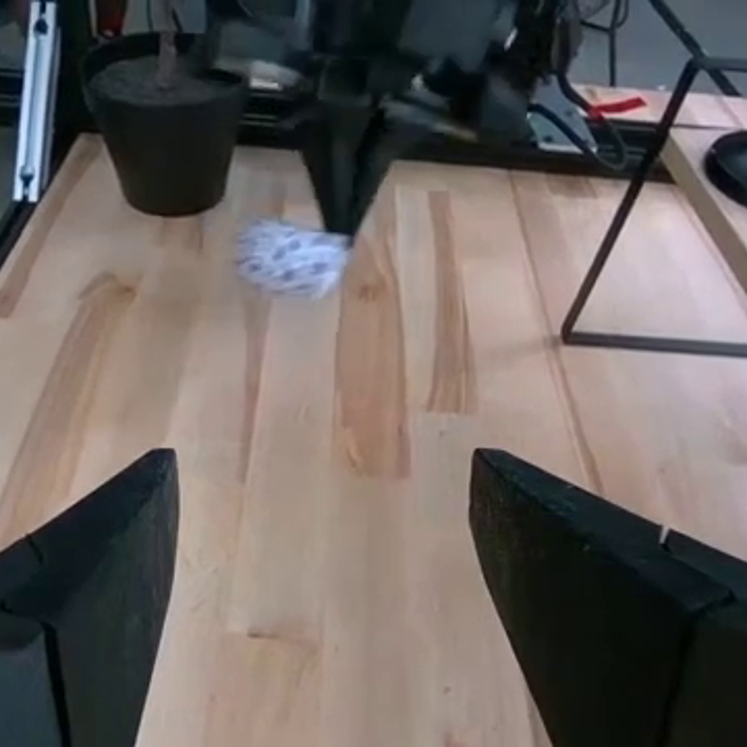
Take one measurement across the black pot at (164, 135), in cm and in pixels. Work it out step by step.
Actual size ≈ 10.3 cm
Edge pixels: (107, 146), (245, 89)
Apparent size = √((245 − 107)² + (146 − 89)²) = 149 px
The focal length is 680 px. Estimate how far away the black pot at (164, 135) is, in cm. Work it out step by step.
Distance from the camera = focal length × actual size / apparent size = 680 × 10.3 / 149 = 47.0 cm
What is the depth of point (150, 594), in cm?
8.8
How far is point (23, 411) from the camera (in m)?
0.379
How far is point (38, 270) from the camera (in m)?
0.462
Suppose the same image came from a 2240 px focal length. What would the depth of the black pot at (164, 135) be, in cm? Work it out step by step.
Distance from the camera = focal length × actual size / apparent size = 2240 × 10.3 / 149 = 154.8 cm
